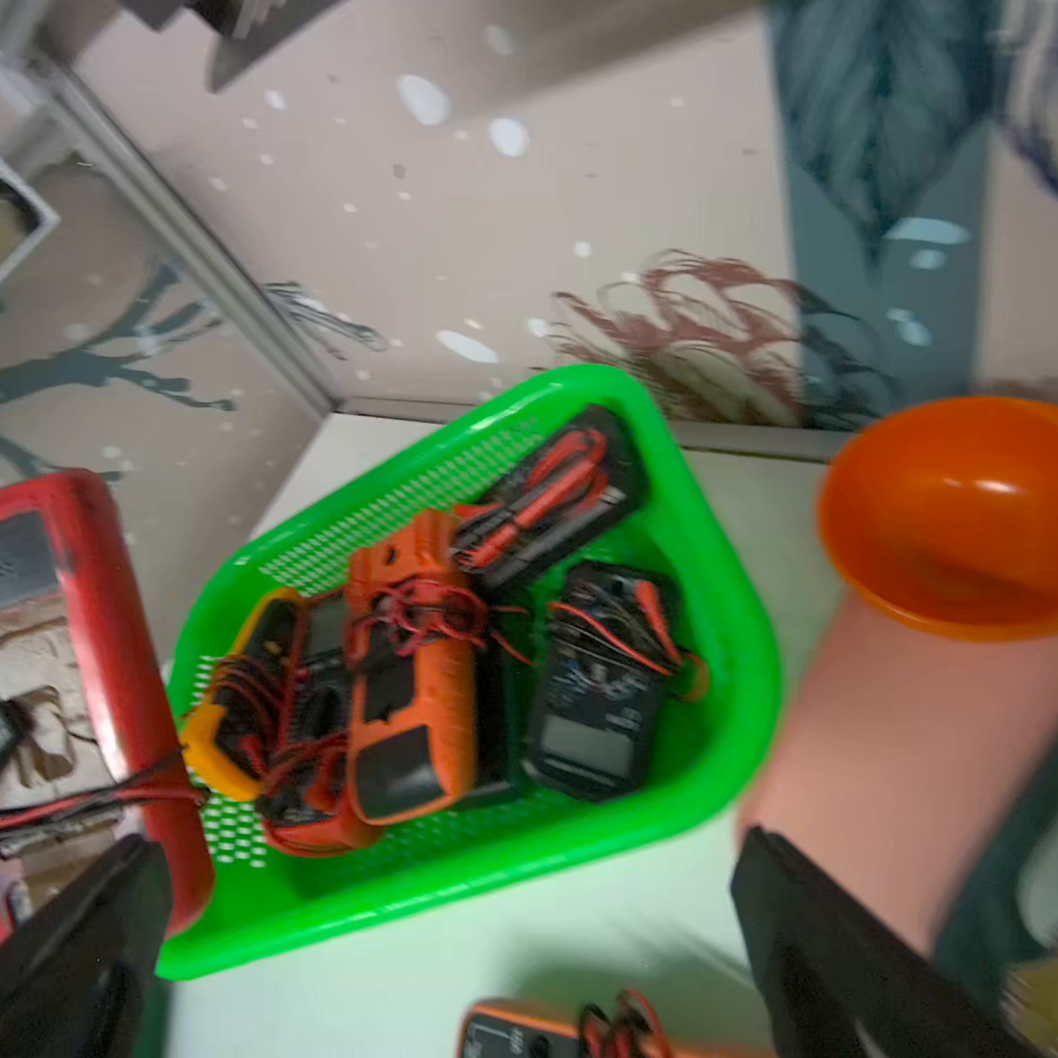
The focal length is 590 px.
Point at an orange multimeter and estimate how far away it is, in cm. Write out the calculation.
Pixel: (416, 611)
Edge pixels: (414, 519), (419, 816)
Size in the image = sqrt((419 - 414)**2 + (816 - 519)**2) = 297 px
Physical size ~ 16.3 cm
Depth = focal length * physical size / size in the image = 590 * 16.3 / 297 = 32.4 cm
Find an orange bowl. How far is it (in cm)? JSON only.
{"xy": [998, 519], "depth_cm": 27.1}
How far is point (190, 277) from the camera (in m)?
0.65
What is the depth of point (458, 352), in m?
0.57
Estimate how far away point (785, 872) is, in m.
0.08
